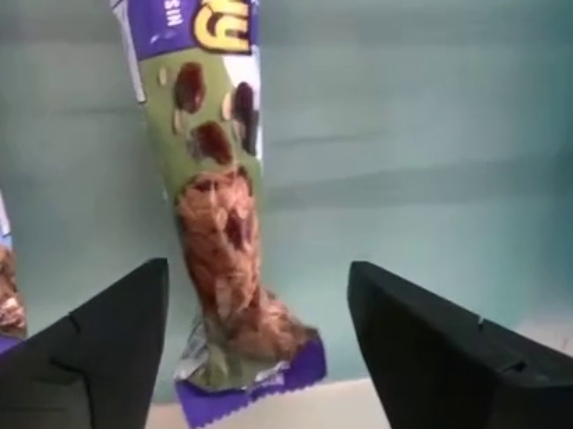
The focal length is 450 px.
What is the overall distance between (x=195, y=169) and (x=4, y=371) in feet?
0.182

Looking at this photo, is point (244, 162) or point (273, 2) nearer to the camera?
point (244, 162)

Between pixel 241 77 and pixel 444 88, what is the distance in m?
0.077

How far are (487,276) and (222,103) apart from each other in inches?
4.93

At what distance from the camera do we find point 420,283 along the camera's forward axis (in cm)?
16.5

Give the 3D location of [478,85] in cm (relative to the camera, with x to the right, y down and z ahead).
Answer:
(5.9, -4.0, 14.7)

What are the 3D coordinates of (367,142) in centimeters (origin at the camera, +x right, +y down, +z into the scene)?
(2.4, -2.2, 14.2)

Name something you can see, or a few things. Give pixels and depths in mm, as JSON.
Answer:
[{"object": "green-and-purple granola bar", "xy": [216, 216], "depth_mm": 100}]

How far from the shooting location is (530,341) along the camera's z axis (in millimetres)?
73

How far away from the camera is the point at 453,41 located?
140 mm

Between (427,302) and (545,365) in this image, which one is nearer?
(545,365)

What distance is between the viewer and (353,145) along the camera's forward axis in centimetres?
14.1

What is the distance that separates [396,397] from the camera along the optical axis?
88 millimetres

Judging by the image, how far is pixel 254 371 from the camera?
0.367 feet

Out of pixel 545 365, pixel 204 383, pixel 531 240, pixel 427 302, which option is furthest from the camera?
pixel 531 240

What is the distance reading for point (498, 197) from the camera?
16.3 centimetres

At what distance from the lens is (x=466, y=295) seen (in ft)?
0.569

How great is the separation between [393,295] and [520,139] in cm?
9.8
